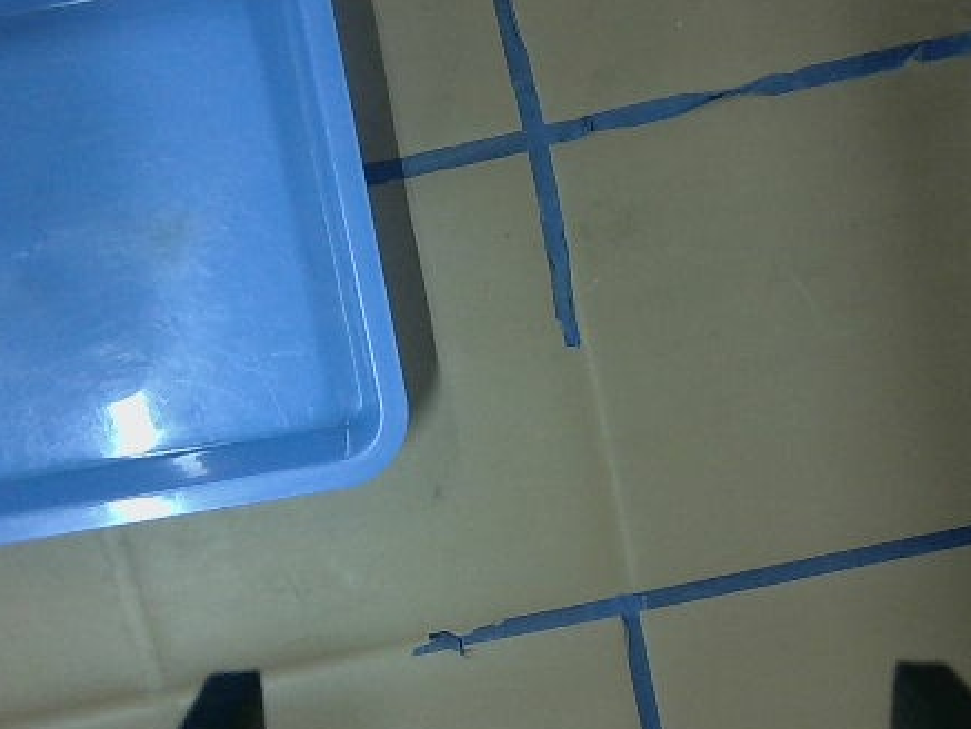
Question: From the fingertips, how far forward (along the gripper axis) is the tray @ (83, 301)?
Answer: The tray lies ahead of the gripper tips, along the gripper axis, by 33.9 centimetres.

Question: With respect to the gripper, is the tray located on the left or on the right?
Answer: Compared with the jaws, the tray is off to the left.

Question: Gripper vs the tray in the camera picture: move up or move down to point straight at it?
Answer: Seen from the hand camera, aiming at the tray calls for a shift up.

